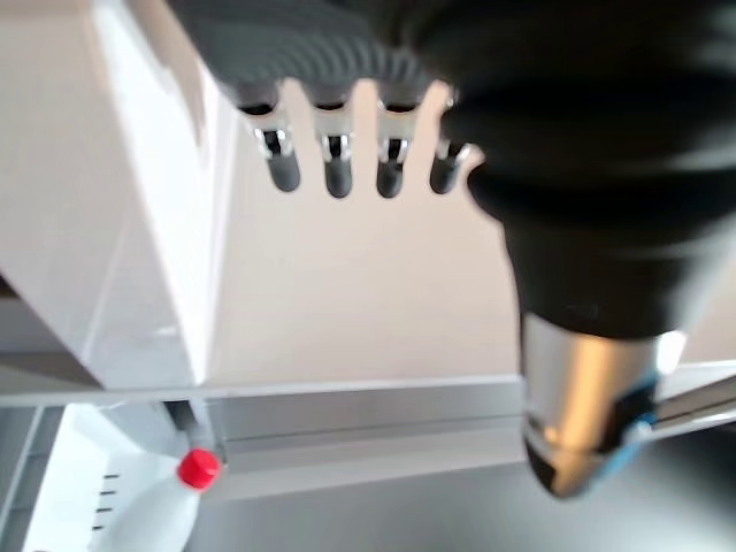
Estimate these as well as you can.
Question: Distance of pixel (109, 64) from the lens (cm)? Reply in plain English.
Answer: Relative to the camera, pixel (109, 64) sits at a depth of 7.3 centimeters.

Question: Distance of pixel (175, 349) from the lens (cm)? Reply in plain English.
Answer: Relative to the camera, pixel (175, 349) sits at a depth of 17.8 centimeters.

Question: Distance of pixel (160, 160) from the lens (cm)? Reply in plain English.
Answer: Relative to the camera, pixel (160, 160) sits at a depth of 11.1 centimeters.

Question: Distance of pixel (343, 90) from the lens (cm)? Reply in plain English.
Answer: Relative to the camera, pixel (343, 90) sits at a depth of 12.2 centimeters.

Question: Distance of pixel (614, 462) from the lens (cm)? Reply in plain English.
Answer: Relative to the camera, pixel (614, 462) sits at a depth of 9.9 centimeters.

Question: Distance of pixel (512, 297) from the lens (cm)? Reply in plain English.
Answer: Relative to the camera, pixel (512, 297) sits at a depth of 35.7 centimeters.

